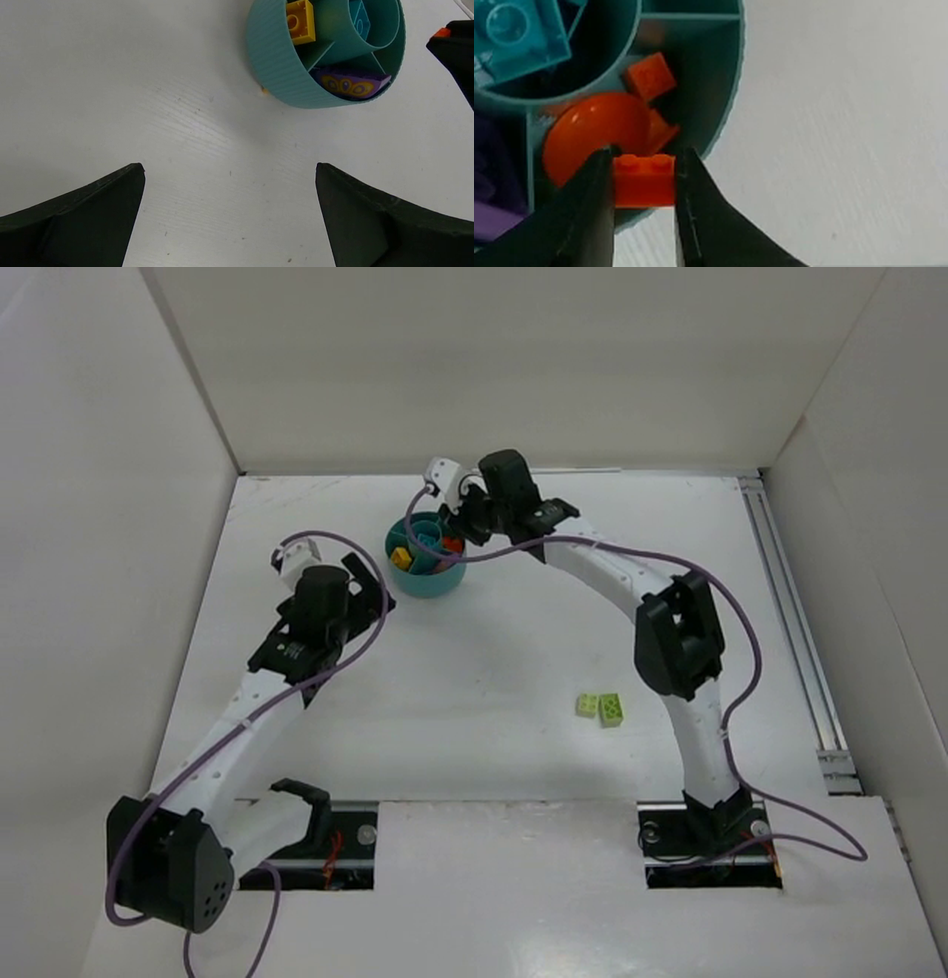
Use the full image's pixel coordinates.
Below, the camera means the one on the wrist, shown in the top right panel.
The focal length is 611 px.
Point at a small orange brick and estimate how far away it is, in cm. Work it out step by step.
Position in the image: (644, 179)
Opposite edges: (645, 156), (645, 208)
Span in pixels = 208 − 156 = 52 px
True span ≈ 1.2 cm
Depth = focal length × true span / span in pixels = 611 × 1.2 / 52 = 14.1 cm
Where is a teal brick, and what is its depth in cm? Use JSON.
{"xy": [503, 17], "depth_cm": 18.0}
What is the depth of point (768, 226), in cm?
30.9
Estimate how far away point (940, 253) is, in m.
0.338
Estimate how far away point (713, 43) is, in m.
0.228
